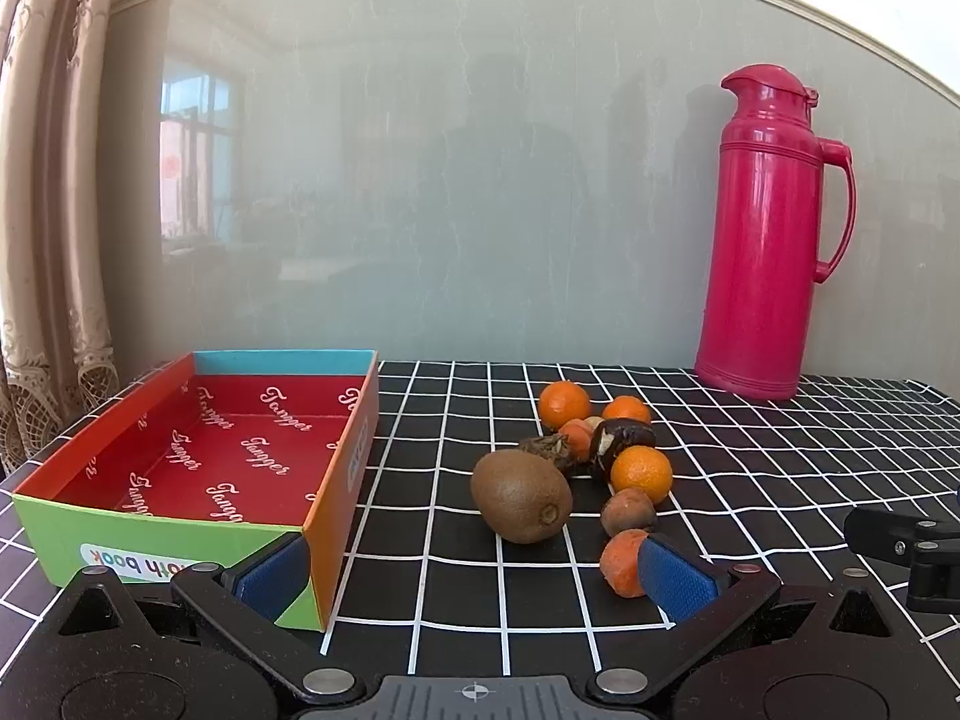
Input: If a cloth were dragged sideways across the view toward the right, which would be the final one it met, the tall pink thermos jug or the brown kiwi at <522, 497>?
Options: the tall pink thermos jug | the brown kiwi
Output: the tall pink thermos jug
Input: Consider two statements: the brown kiwi is to the right of the tall pink thermos jug, and the brown kiwi is to the left of the tall pink thermos jug. Which statement fails, the first claim or the second claim?
Options: the first claim | the second claim
Output: the first claim
Input: If this scene were split into depth-ordered layers for compositing, would the layer for the brown kiwi sit above the layer for the tall pink thermos jug?
Options: yes | no
Output: yes
Input: Suppose the lens is sharp at the distance of the orange at <641, 466>. Is the tall pink thermos jug blurry from being behind the focus or in front of the focus?
Options: in front of the focus | behind the focus
Output: behind the focus
Input: To tow the orange at <641, 466> toward the nearer side edge of the picture, do you pull it right?
Options: yes | no
Output: yes
